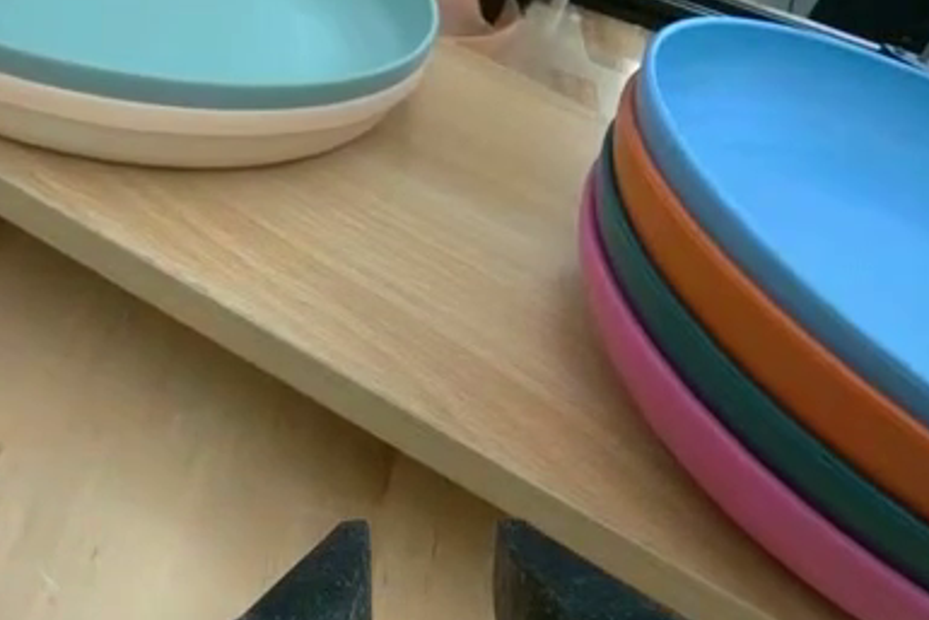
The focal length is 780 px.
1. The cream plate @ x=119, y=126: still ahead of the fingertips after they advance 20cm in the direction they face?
No
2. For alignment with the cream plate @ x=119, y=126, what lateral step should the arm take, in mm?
69mm left
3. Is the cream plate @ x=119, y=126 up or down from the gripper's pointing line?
Up
